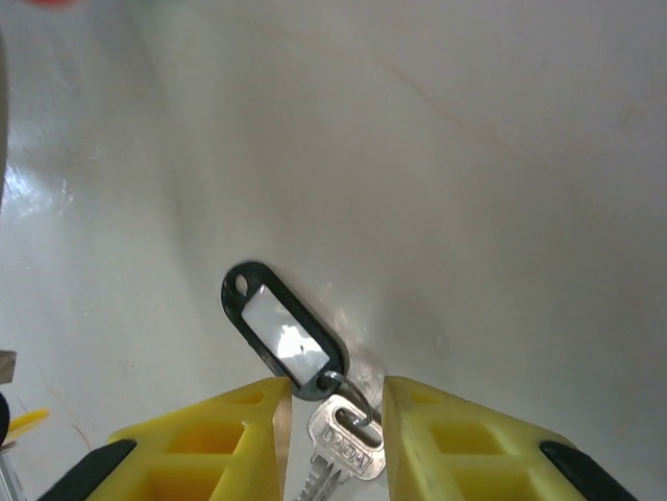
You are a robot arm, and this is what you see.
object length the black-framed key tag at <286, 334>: 49mm.
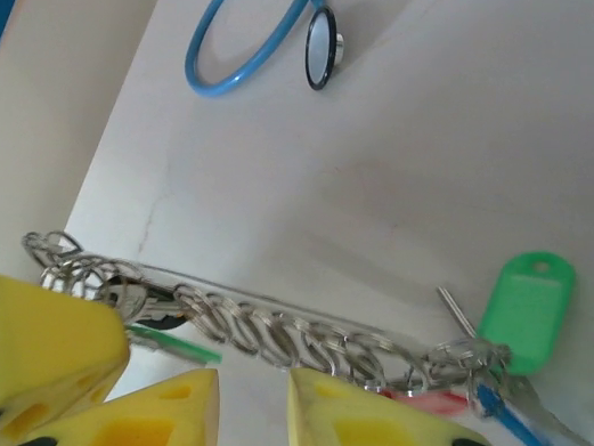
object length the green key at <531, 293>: 37mm.
